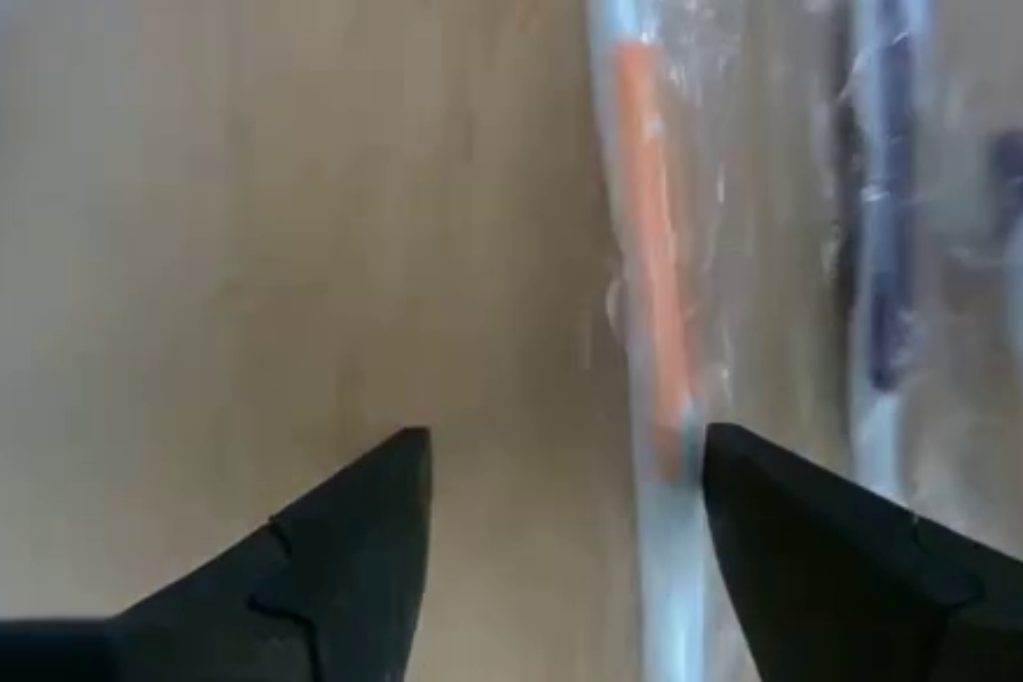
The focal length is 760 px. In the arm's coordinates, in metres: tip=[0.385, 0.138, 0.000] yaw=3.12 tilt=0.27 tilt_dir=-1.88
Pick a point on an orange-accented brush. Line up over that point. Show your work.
Orange-accented brush: at (650, 321)
Where the gripper would land: (583, 458)
Offset right in the picture ≈ 0.010 m
Offset up in the picture ≈ 0.020 m
Picture right, in the arm's axes = (cos(yaw), sin(yaw)) = (cos(3.12), sin(3.12)) = (-1.000, 0.022)
Picture up, in the arm's axes = (-sin(yaw), cos(yaw)) = (-0.022, -1.000)
Move = offset right × picture right + offset up × picture up = 0.010 × (-1.000, 0.022) + 0.020 × (-0.022, -1.000) = (-0.010, -0.020) m
New position = tip + move = (0.385, 0.138) + (-0.010, -0.020) = (0.375, 0.118) m
Length of the move = √((-0.010)² + (-0.020)²) = 0.022 m
Already lined up (within 0.02 m)? 0.022 ≥ 0.02, so no
